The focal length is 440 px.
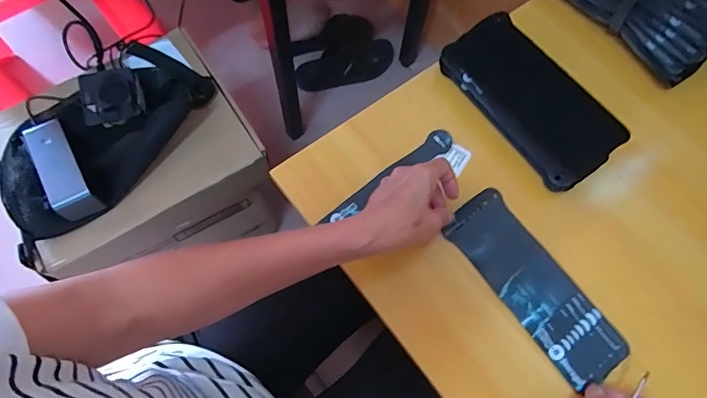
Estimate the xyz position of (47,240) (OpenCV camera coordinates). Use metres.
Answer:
(-0.397, 0.054, 0.573)

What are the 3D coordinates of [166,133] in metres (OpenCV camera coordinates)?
(-0.263, -0.093, 0.622)

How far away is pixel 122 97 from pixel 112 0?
590 mm

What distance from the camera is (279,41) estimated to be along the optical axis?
0.735m

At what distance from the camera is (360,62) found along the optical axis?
1131 millimetres

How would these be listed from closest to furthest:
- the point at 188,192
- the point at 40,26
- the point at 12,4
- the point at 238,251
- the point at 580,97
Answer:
the point at 238,251, the point at 580,97, the point at 188,192, the point at 12,4, the point at 40,26

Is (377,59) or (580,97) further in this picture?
(377,59)

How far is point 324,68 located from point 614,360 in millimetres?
919

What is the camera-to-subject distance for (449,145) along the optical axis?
489 mm

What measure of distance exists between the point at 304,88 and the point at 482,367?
847 millimetres

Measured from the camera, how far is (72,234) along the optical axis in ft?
1.928

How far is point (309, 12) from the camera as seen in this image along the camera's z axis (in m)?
1.116

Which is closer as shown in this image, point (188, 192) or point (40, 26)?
point (188, 192)

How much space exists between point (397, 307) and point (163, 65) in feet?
1.631

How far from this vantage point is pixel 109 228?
0.599m

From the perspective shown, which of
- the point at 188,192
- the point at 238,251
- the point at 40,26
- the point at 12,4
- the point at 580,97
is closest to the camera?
the point at 238,251

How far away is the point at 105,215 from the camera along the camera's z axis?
60.0cm

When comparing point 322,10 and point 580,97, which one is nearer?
point 580,97

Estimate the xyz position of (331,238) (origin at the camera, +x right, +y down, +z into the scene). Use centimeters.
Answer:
(-1.8, 3.2, 35.7)

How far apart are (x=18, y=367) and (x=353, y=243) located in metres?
0.223

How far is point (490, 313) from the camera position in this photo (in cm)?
45.6

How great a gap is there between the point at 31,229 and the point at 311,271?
0.429 meters

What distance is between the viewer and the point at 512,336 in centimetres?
44.2
